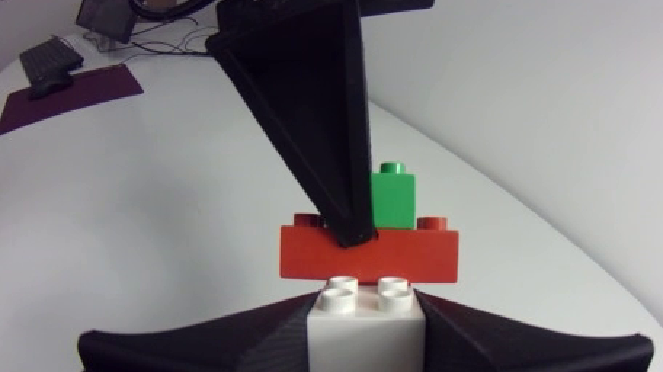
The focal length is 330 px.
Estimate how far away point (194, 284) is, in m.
0.278
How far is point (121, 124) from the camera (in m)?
0.431
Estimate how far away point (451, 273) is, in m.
0.111
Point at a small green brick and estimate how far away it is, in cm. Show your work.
Location: (391, 183)
Edges: (393, 163), (393, 227)
Apparent size = 227 - 163 = 64 px
Actual size ~ 2.2 cm
Depth = focal length * actual size / apparent size = 330 * 2.2 / 64 = 11.3 cm
